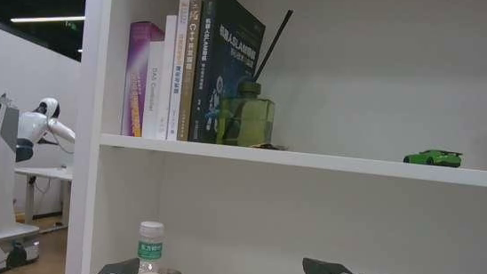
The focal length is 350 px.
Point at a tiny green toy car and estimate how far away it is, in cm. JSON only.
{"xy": [440, 157], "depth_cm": 46.0}
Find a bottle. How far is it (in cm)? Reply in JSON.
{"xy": [247, 115], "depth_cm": 61.0}
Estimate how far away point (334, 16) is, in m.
0.67
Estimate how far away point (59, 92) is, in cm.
463.3
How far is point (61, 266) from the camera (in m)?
2.97
